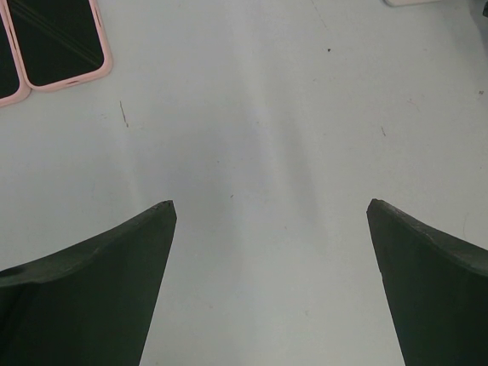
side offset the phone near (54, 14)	19.4 centimetres to the left
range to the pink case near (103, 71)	29.3 centimetres
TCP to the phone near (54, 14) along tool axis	20.8 centimetres
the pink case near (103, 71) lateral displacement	15.0 centimetres to the left
